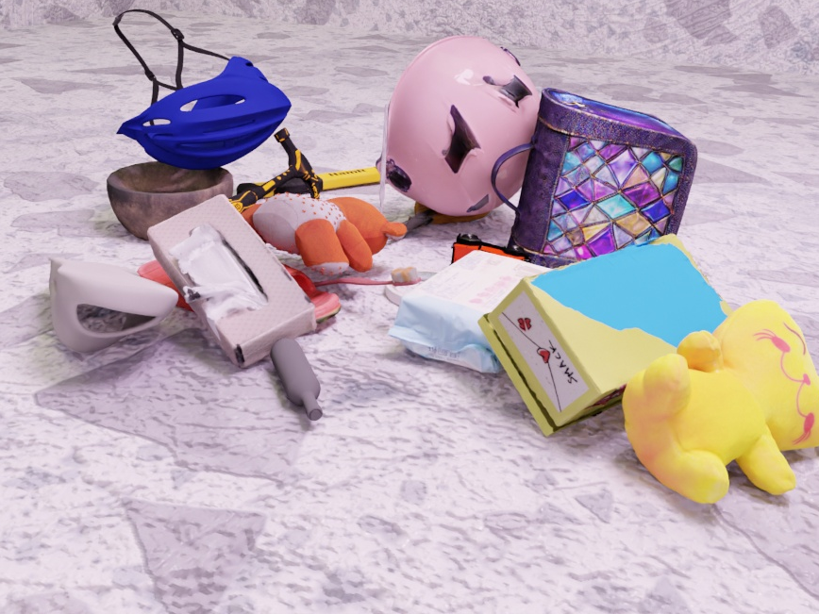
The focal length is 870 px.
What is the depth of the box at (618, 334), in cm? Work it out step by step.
Endpoints: (509, 378), (695, 265)
Physical span ~ 19.4 cm
Span in the image = sqrt((695 - 509)**2 + (378 - 265)**2) = 218 px
Distance = focal length * physical span / span in the image = 870 * 19.4 / 218 = 77.4 cm
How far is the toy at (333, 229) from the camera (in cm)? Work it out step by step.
Endpoints: (259, 202), (371, 269)
Physical span ~ 14.9 cm
Span in the image = sqrt((371 - 259)**2 + (269 - 202)**2) = 131 px
Distance = focal length * physical span / span in the image = 870 * 14.9 / 131 = 99.0 cm
